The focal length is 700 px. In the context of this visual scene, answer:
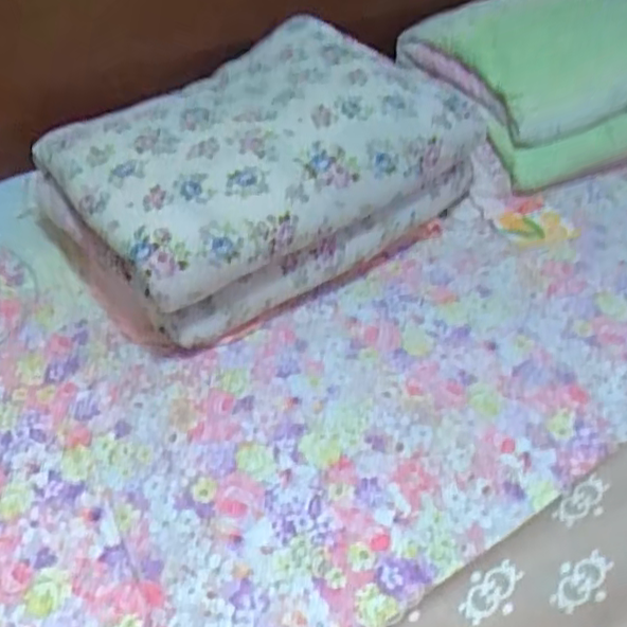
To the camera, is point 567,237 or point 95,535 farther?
point 567,237

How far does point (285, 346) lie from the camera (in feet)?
3.399

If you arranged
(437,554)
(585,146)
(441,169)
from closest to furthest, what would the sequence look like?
1. (437,554)
2. (441,169)
3. (585,146)

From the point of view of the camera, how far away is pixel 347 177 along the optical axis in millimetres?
997

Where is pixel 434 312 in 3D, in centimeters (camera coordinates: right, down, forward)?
(18.6, -0.1, 106.8)

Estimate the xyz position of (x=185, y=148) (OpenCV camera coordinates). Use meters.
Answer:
(-0.185, -0.239, 1.015)

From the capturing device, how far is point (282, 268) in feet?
3.398

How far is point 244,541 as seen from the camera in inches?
30.12

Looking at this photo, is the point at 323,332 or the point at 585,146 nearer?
the point at 323,332

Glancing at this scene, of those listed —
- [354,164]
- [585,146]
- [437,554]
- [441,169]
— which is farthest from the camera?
[585,146]

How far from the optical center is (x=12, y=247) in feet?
3.996

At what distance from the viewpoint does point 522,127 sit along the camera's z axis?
1248 millimetres

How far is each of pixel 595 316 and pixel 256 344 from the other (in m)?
0.500

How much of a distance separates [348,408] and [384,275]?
11.08 inches

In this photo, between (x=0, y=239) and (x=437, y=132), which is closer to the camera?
(x=437, y=132)

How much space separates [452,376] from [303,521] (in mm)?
309

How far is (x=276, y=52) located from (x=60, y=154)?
1.414 ft

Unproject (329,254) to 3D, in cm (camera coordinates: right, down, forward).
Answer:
(2.5, -9.0, 106.5)

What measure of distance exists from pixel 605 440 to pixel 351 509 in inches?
12.98

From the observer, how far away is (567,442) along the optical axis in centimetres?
86.5

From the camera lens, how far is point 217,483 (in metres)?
0.823

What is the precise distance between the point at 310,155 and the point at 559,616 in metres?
0.652

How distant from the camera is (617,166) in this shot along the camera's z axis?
135.7cm
